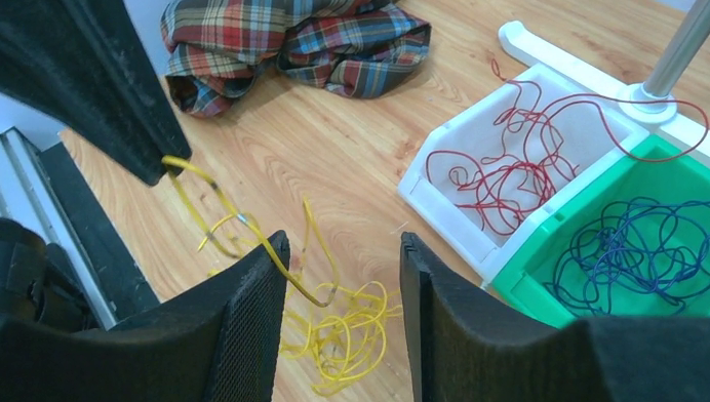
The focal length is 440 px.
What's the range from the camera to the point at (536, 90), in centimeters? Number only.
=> 40.8
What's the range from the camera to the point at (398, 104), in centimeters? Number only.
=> 51.4
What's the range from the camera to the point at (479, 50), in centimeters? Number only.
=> 55.2
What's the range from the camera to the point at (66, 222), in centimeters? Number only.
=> 48.1
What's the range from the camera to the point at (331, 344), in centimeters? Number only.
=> 37.2
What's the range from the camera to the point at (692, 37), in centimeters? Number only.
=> 36.4
